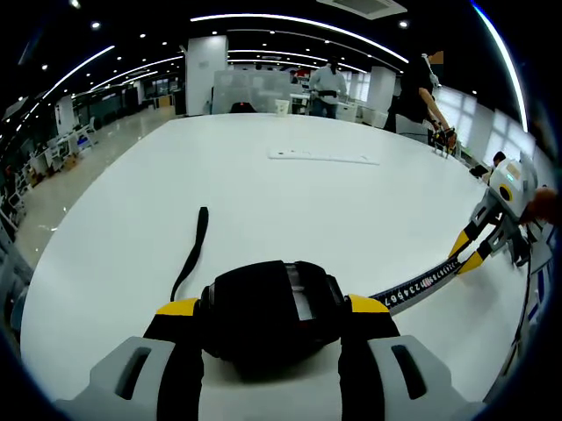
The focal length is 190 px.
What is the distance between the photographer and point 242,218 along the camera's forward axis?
24.2cm

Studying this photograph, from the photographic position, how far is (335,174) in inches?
14.27

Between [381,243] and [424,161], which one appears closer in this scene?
[381,243]

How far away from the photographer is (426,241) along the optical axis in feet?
0.746

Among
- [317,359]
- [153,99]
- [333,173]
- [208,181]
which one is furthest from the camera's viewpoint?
[153,99]

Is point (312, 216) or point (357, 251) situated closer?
point (357, 251)

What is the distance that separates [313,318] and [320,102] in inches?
115.79

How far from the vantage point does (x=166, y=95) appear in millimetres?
3758

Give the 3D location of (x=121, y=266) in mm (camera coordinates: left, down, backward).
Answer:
(189, 64, -161)

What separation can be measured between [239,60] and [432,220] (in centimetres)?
658.5

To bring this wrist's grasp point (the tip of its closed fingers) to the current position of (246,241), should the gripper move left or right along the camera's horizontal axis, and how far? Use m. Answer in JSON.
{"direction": "left", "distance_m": 0.039}

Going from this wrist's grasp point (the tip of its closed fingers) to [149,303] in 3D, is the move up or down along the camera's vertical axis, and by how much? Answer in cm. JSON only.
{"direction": "down", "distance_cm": 3.0}

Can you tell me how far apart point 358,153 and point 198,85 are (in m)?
4.976

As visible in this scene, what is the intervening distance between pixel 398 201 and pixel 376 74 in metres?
6.543

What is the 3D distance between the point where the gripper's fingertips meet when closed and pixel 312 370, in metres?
0.074

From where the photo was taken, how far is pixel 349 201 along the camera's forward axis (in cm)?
29.2

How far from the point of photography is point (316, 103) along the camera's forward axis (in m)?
2.399

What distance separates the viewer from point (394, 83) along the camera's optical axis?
3.740 meters

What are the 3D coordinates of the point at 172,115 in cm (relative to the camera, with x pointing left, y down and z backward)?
(274.7, -260.4, -383.3)

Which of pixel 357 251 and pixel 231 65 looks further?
pixel 231 65

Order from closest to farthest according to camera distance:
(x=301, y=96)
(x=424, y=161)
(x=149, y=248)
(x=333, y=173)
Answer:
(x=149, y=248)
(x=333, y=173)
(x=424, y=161)
(x=301, y=96)

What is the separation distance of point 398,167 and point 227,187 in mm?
486

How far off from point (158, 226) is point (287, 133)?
497 mm

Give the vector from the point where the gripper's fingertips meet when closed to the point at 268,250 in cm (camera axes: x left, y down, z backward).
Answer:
(1.3, -1.8, -9.0)

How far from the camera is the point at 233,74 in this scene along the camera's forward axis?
2.689 feet

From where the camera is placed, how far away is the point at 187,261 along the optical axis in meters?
0.177

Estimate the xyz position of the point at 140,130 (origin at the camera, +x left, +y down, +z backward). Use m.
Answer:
(2.988, -1.844, -2.967)
